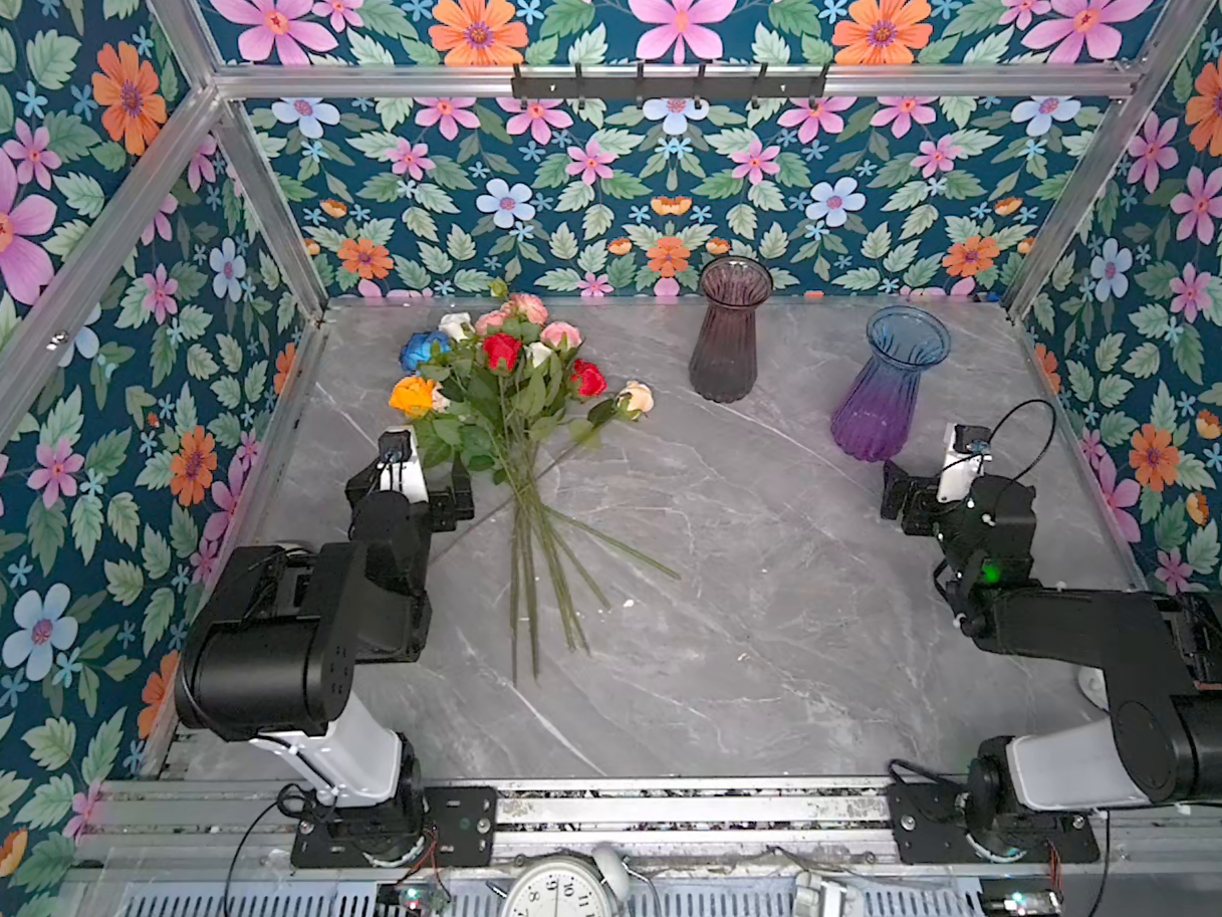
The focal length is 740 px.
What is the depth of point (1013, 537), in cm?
70.7
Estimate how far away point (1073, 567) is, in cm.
94.7
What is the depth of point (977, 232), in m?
1.156
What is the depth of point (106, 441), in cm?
80.1
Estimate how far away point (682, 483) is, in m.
1.009
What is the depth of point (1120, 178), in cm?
102.1
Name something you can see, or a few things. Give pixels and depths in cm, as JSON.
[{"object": "red artificial rose", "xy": [498, 348], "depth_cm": 104.4}, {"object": "blue artificial flower", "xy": [416, 354], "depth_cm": 103.7}, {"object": "purple blue ribbed glass vase", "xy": [874, 419], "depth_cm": 96.7}, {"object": "black hook rail", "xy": [764, 85], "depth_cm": 91.9}, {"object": "orange yellow artificial rose", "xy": [414, 396], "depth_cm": 104.9}]
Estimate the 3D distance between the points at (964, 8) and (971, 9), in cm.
0.8
